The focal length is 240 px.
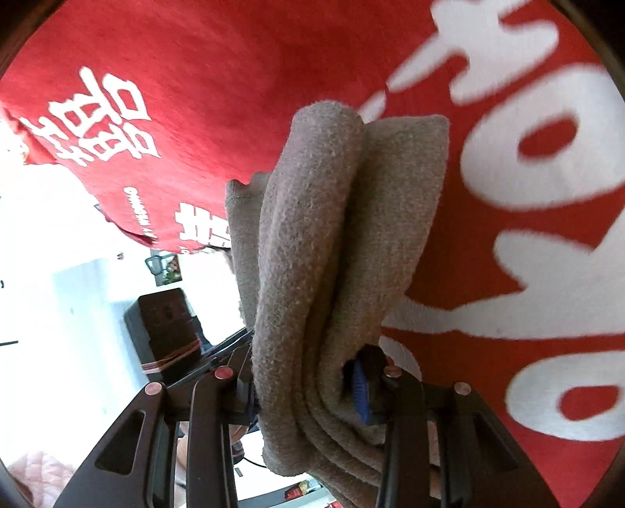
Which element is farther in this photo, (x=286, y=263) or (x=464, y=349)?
(x=464, y=349)

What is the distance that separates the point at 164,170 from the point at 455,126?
19.04 inches

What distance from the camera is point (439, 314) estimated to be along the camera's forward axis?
14.6 centimetres

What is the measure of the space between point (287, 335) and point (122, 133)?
0.44 meters

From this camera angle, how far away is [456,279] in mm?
132

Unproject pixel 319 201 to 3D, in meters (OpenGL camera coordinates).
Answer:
(0.004, 0.020, -0.071)

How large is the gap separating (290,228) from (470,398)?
0.09 m

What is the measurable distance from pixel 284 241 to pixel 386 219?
0.04m

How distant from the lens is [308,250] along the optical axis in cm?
7.4

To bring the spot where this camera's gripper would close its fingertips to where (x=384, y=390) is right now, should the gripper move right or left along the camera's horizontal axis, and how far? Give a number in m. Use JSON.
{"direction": "right", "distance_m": 0.027}

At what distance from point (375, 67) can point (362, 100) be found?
0.04 meters

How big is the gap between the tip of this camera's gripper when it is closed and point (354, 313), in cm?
4.5

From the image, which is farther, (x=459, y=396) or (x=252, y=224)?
(x=252, y=224)

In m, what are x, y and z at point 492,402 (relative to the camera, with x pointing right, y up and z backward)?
(0.120, -0.088, -0.101)

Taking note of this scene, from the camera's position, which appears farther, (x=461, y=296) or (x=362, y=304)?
(x=461, y=296)

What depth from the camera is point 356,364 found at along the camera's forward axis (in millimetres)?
91

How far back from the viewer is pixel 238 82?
0.18m

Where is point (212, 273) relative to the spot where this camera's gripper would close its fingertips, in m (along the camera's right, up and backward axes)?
(-0.402, 0.004, -0.833)

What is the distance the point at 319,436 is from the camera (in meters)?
0.09

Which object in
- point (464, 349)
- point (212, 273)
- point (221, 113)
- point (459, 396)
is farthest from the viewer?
point (212, 273)

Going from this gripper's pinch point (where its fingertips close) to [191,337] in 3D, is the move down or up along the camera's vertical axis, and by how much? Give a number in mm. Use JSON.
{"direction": "down", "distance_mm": 36}

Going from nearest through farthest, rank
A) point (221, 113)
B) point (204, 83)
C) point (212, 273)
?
point (204, 83) < point (221, 113) < point (212, 273)

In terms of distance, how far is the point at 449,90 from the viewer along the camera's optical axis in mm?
107

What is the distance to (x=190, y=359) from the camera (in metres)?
0.20

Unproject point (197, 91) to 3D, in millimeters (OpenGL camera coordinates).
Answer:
(-116, 184, -183)

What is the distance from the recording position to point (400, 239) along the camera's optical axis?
8.3cm

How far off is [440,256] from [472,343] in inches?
2.43
